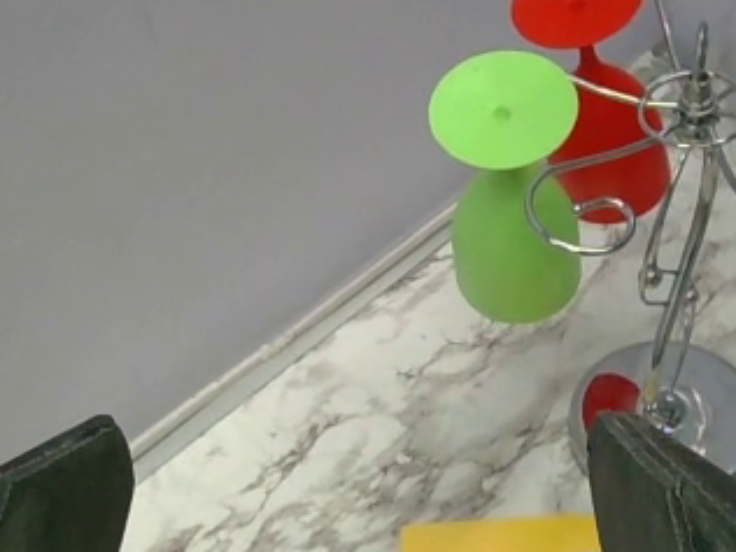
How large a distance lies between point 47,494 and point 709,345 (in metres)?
0.71

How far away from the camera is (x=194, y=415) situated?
0.80 m

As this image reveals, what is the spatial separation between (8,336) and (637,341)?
0.49 metres

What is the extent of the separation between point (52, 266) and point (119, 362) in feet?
0.38

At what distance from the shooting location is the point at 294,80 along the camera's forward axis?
713 millimetres

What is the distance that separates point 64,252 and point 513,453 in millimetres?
371

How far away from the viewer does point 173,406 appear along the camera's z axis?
2.656 ft

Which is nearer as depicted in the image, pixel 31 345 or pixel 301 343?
pixel 31 345

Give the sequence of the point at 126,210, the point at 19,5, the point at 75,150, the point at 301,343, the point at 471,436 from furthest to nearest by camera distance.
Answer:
1. the point at 301,343
2. the point at 471,436
3. the point at 126,210
4. the point at 75,150
5. the point at 19,5

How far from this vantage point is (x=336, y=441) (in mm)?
755

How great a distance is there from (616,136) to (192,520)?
17.42 inches

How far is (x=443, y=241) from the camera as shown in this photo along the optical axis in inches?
34.43

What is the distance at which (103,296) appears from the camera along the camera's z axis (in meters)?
0.70

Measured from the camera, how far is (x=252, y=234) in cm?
76.6

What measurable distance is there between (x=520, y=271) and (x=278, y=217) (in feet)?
0.96

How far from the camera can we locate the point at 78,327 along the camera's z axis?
2.296ft

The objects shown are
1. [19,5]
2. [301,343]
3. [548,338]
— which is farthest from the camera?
[301,343]

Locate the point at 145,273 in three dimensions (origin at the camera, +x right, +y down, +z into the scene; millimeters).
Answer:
(-172, -1, 716)

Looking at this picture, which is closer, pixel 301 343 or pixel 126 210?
pixel 126 210

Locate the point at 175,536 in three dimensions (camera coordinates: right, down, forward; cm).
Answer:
(-15.4, 20.9, 72.7)

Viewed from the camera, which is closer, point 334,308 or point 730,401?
point 730,401

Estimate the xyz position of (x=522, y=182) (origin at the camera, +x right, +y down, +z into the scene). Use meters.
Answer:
(0.085, -0.051, 0.502)

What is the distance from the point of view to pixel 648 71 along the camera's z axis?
98.3 centimetres
